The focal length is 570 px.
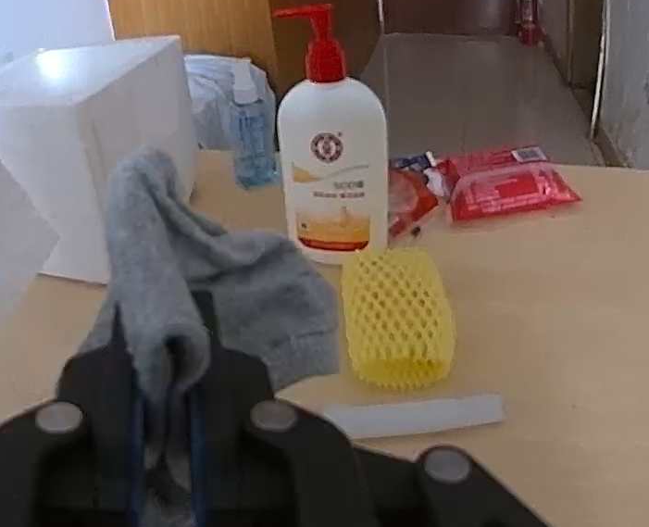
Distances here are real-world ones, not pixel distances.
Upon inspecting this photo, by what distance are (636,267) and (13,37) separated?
1541 mm

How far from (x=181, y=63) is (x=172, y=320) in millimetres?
443

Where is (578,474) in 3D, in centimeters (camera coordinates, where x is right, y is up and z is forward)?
(14.8, -12.0, 28.1)

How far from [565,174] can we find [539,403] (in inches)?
11.80

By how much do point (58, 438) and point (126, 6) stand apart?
194.7 cm

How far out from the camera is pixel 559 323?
38.1cm

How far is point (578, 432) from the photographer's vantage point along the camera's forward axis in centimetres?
30.5

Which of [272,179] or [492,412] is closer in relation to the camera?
[492,412]

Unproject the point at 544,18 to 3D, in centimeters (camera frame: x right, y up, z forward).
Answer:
(156.4, 149.5, 334.6)

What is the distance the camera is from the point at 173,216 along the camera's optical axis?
12.8cm

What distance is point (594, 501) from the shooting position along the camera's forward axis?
0.265 meters

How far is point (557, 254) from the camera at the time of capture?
445mm

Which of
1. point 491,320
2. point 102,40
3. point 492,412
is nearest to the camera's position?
point 492,412

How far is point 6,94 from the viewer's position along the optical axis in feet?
1.494

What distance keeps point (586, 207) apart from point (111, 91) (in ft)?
1.410

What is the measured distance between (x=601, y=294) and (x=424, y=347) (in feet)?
0.549

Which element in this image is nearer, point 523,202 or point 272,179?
point 523,202

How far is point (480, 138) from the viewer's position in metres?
2.398

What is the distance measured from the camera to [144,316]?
0.098 meters

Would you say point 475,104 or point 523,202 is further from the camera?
point 475,104

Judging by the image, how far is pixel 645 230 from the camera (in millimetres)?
457

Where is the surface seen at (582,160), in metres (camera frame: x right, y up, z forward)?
(1.093, 0.361, 2.159)

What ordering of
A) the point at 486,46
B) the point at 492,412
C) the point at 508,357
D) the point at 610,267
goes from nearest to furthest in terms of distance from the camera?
the point at 492,412 < the point at 508,357 < the point at 610,267 < the point at 486,46
